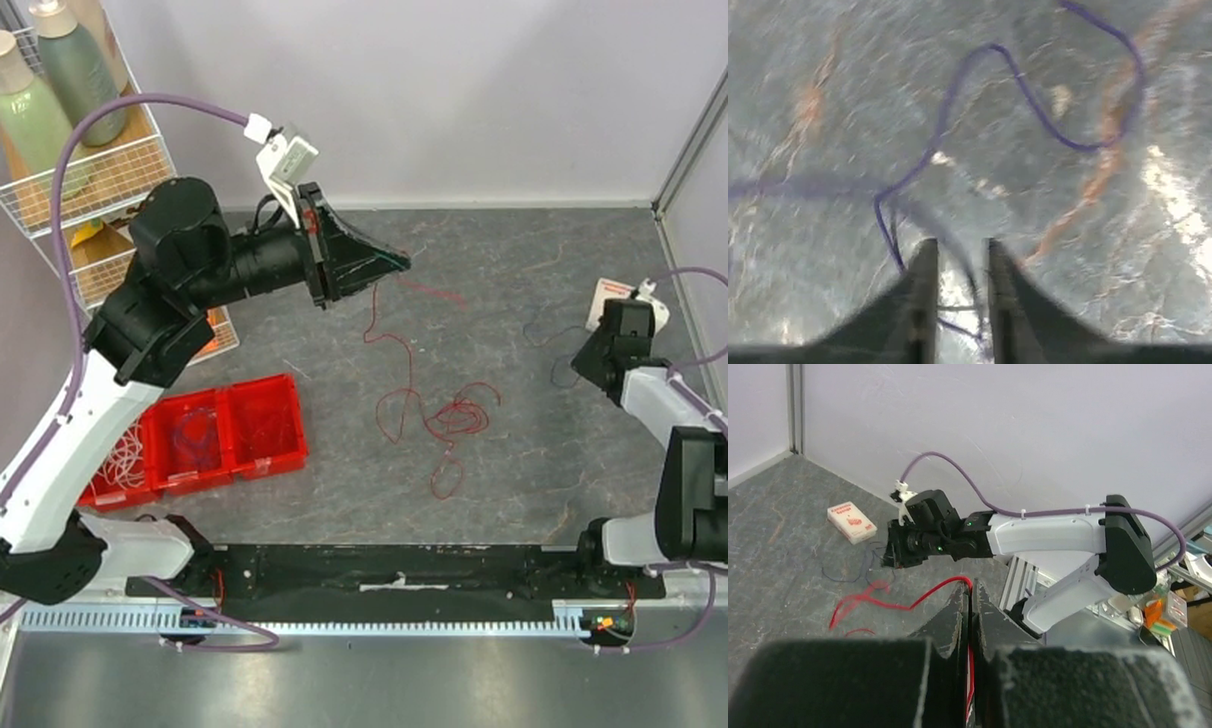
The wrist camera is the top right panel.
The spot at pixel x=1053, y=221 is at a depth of 18.4 cm.
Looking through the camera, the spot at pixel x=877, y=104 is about 19.3 cm away.
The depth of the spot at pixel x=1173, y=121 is 17.0 cm.
